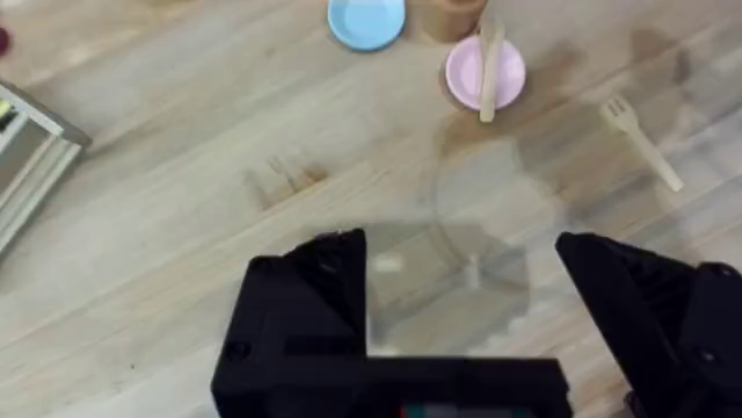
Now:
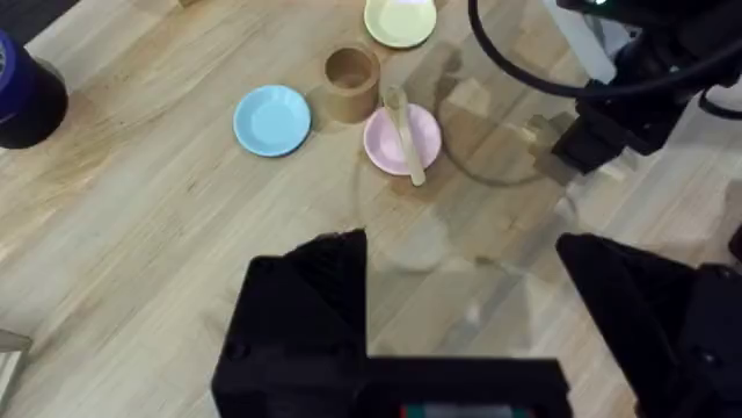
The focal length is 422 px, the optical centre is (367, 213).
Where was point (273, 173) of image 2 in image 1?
[350, 65]
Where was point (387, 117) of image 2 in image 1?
[477, 47]
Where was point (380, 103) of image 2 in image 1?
[476, 31]
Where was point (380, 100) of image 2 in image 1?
[478, 27]
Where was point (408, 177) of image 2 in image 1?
[477, 112]
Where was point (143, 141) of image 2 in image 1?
out of view
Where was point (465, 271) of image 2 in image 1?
[498, 218]
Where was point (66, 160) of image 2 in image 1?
out of view
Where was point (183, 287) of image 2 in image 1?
[236, 142]
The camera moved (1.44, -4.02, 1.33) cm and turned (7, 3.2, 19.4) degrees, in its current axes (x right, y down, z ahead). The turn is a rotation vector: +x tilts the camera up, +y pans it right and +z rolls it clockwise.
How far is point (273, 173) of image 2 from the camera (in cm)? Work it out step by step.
In image 1: (350, 65)
Lens distortion: small
Without the rotation = (350, 65) rotated by (-7, -3.2, -19.4) degrees = (289, 136)
Shift in y = 136 − 173 = -37 px
Pixels from centre = 136 − 213 = -77 px
Depth = (focal length × move down − pixels from centre × move ahead) ÷ shift = (422 × (-4.02) − (-77) × 1.33) ÷ (-37) = (-1696.44 − (-102.41)) ÷ (-37) = -1594.03 ÷ (-37) = 43.1 cm
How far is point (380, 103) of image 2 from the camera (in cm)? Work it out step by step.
In image 1: (476, 31)
Lens distortion: small
Without the rotation = (476, 31) rotated by (-7, -3.2, -19.4) degrees = (393, 70)
Shift in y = 70 − 103 = -33 px
Pixels from centre = 70 − 213 = -143 px
Depth = (focal length × move down − pixels from centre × move ahead) ÷ shift = (422 × (-4.02) − (-143) × 1.33) ÷ (-33) = (-1696.44 − (-190.19)) ÷ (-33) = -1506.25 ÷ (-33) = 45.6 cm
